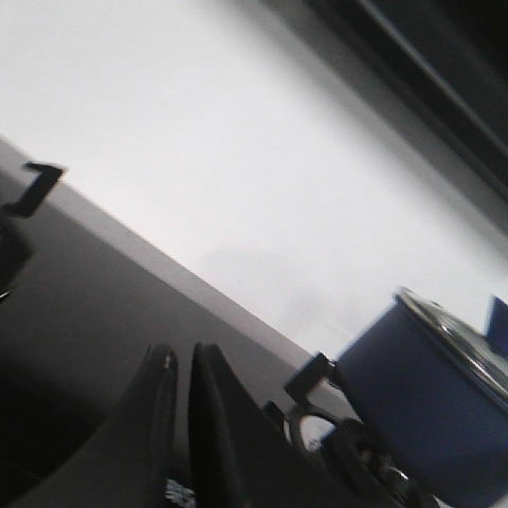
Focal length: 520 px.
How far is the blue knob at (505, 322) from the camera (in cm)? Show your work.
True span ≈ 4.0 cm
Opposite edges: (505, 304), (505, 356)
Span in the image = 356 - 304 = 52 px
Distance from the camera = focal length * true span / span in the image = 520 * 4.0 / 52 = 40.0 cm
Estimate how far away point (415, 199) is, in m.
0.636
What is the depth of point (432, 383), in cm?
35.9
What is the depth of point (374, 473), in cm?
40.7
